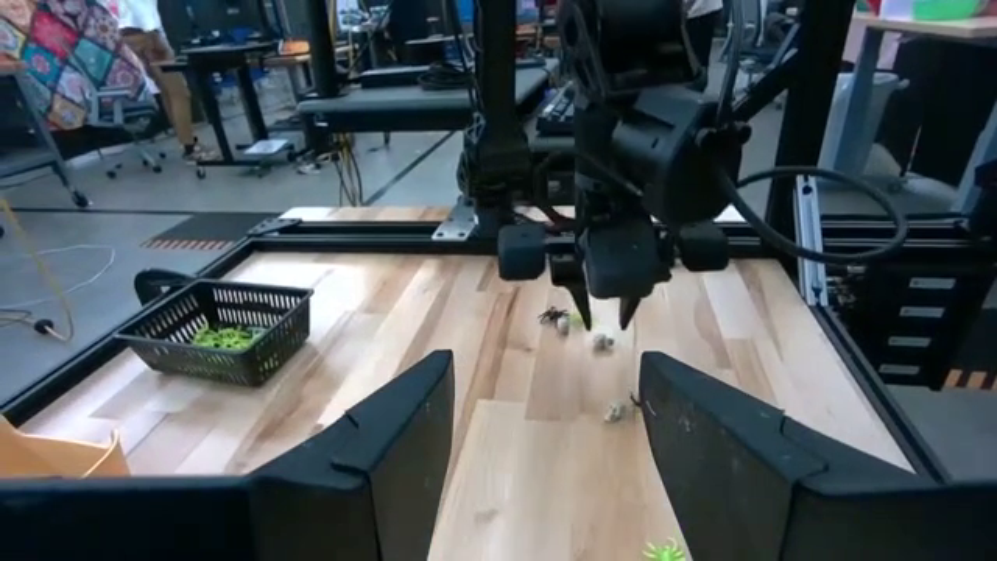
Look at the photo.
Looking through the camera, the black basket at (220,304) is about 21.9 in away.
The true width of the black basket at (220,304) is 6.6 in.
